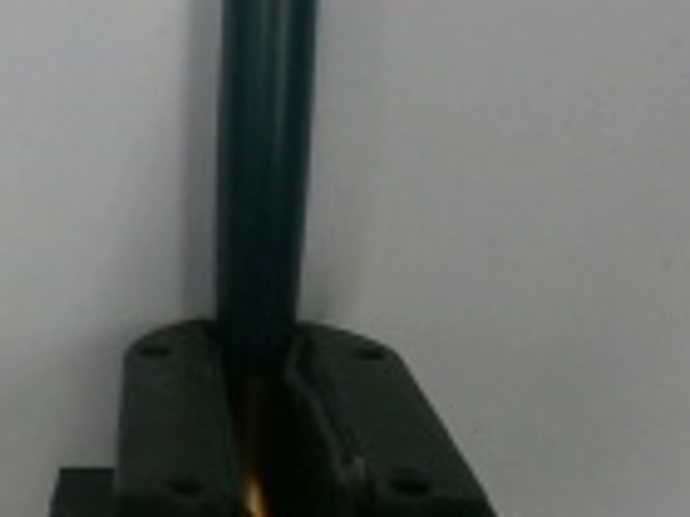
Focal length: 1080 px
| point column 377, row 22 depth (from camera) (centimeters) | 9.6 |
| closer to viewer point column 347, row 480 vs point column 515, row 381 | point column 347, row 480 |
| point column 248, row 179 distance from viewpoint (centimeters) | 9.2 |
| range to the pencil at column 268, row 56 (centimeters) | 8.7 |
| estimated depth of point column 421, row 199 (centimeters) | 10.3 |
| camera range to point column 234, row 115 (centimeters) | 9.2 |
